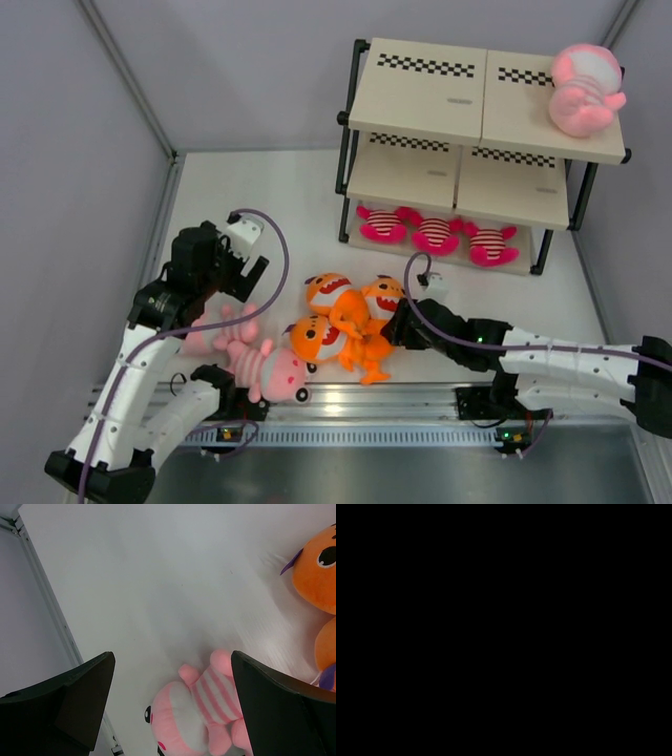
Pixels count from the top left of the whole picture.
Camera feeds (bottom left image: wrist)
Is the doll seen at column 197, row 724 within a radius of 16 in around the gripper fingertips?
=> yes
